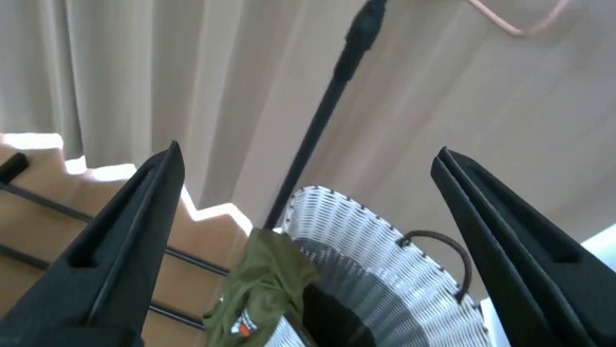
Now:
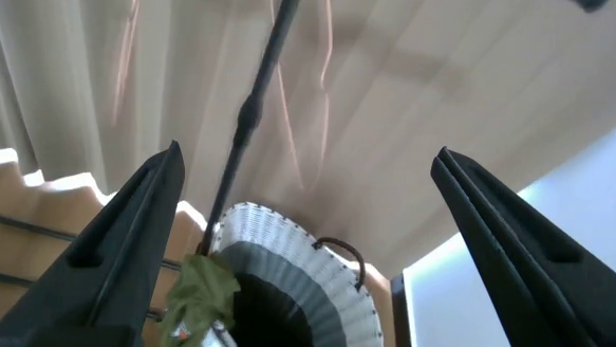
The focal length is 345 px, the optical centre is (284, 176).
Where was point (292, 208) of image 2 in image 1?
hidden
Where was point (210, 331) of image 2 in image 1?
[283, 326]
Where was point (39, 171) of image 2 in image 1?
[83, 158]
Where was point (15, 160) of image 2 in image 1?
[59, 146]
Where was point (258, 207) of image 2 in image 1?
[331, 193]
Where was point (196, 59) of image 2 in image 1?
[274, 19]
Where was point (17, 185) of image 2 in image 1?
[59, 171]
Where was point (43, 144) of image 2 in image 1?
[94, 123]
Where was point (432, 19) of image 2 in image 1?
out of view
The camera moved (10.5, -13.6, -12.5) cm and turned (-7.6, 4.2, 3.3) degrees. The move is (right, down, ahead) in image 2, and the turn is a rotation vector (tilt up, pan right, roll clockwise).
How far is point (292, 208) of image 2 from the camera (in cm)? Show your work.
Match in image 1: hidden, so can't triangulate
Depth ≈ 118.2 cm
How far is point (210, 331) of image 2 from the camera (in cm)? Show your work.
Match in image 1: (283, 326)
Lens distortion: small
With the camera's turn undone = (283, 326) rotated by (7.6, -4.2, -3.3) degrees = (265, 275)
Parallax in y = 275 − 331 = -56 px
Pixels from centre = 275 − 176 = 99 px
Depth = (focal length × move down − pixels from centre × move ahead) ÷ parallax = (345 × (-13.6) − 99 × (-12.5)) ÷ (-56) = (-4692 − (-1237.5)) ÷ (-56) = -3454.5 ÷ (-56) = 61.7 cm
